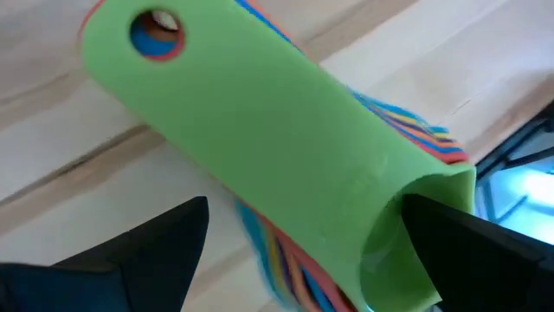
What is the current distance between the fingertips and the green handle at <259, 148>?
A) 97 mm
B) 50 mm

B

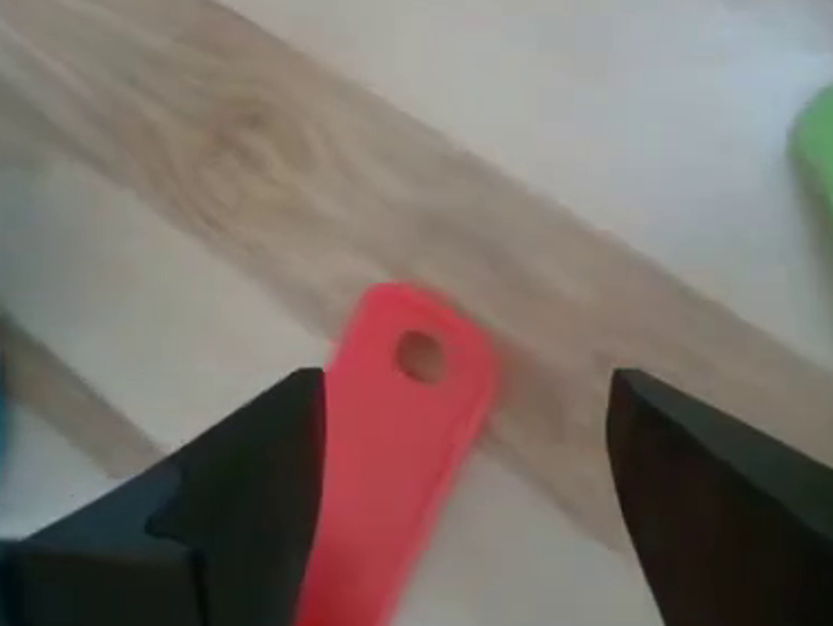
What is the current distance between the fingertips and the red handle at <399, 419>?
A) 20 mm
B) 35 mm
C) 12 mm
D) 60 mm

B

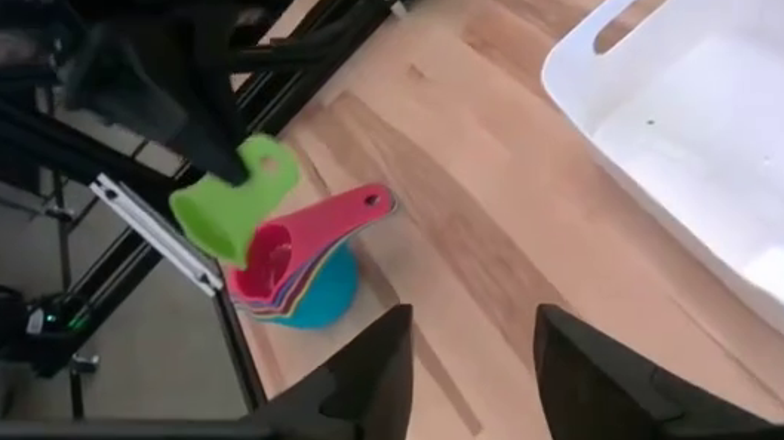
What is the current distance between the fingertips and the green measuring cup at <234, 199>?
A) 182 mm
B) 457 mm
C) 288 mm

A

